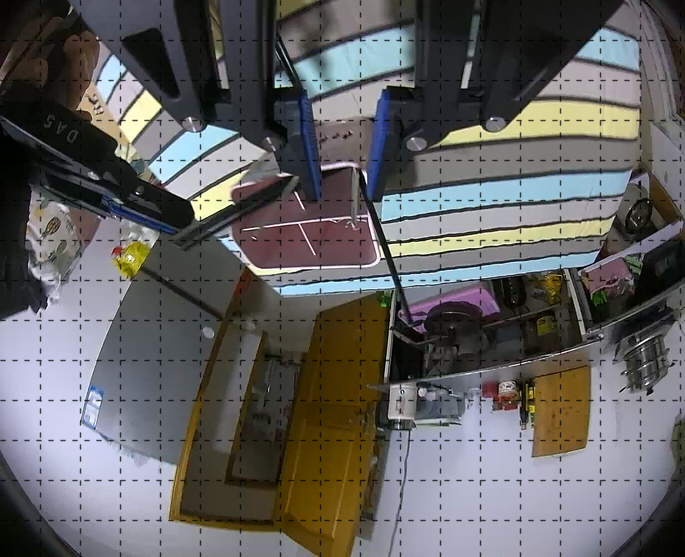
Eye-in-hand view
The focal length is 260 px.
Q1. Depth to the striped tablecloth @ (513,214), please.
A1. Approx. 32.7 cm.

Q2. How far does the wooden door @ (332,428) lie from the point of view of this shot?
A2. Approx. 145.7 cm.

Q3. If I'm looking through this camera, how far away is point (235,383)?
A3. Approx. 259.4 cm.

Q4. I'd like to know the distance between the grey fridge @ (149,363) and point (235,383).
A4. Approx. 205.8 cm.

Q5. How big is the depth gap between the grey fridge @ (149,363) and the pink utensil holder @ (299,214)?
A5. Approx. 56.5 cm.

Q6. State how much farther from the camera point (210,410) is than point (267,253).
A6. Approx. 193.4 cm.

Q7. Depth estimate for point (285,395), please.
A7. Approx. 342.7 cm.

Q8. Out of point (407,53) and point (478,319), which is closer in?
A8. Point (407,53).

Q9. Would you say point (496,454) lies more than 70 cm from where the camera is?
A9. Yes.

